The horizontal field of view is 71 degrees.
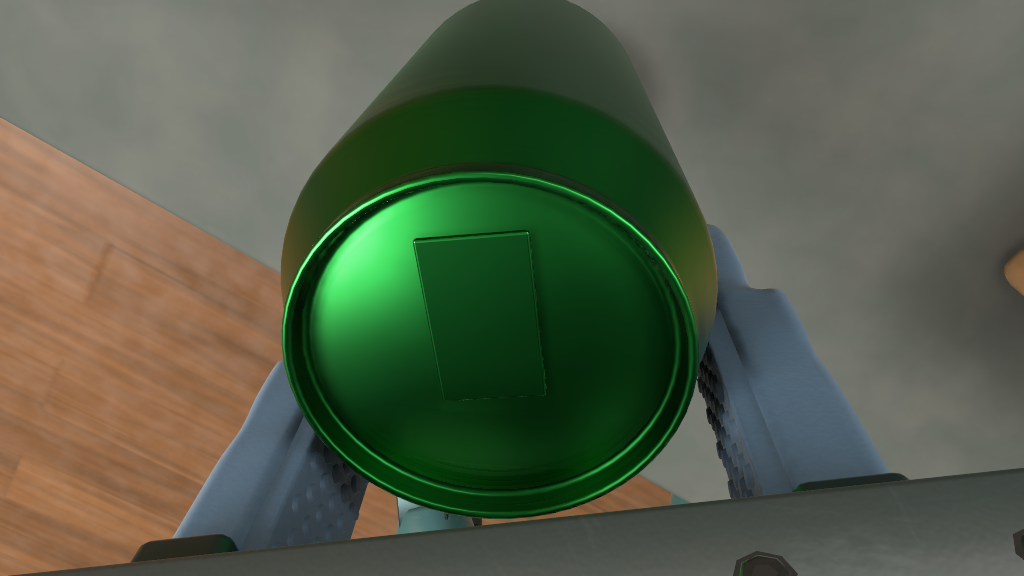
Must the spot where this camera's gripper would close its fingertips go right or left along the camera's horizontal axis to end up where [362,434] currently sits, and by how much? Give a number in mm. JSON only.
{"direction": "left", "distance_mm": 26}

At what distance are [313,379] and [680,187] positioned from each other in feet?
0.181

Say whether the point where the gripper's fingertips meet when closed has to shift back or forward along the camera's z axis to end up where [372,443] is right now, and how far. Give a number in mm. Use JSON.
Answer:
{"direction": "back", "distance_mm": 51}

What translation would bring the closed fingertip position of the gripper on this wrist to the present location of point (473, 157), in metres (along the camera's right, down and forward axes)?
(-0.009, -0.016, -0.071)

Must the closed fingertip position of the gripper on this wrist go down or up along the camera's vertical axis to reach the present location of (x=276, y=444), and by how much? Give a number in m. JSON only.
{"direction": "down", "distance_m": 0.022}

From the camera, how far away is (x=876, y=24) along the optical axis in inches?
10.11

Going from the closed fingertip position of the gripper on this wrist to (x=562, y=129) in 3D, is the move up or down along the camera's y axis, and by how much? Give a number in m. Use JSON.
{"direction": "up", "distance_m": 0.020}

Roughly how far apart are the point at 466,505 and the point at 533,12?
99 millimetres

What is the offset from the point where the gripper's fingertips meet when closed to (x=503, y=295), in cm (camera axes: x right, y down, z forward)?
(-0.5, 0.0, -6.5)

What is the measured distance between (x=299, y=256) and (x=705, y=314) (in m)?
0.054

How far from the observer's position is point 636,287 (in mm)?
87

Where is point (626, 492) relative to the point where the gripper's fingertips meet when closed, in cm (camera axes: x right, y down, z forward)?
(21.7, 39.4, 122.4)

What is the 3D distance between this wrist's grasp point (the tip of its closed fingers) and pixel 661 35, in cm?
15.3

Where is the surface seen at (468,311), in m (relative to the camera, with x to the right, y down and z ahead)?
(-0.005, 0.003, 0.089)

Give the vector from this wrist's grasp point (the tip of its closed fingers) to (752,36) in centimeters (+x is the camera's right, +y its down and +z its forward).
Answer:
(8.4, -9.3, 10.8)

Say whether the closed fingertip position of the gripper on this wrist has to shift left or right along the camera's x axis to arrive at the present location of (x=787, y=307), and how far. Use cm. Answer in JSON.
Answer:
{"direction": "right", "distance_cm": 3.8}

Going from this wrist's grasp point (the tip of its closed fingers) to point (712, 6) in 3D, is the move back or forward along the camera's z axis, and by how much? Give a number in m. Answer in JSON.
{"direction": "forward", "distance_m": 0.104}

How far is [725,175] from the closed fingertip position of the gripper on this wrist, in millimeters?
164

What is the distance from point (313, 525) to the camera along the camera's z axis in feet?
0.328

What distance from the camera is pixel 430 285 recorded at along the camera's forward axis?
8.7 centimetres
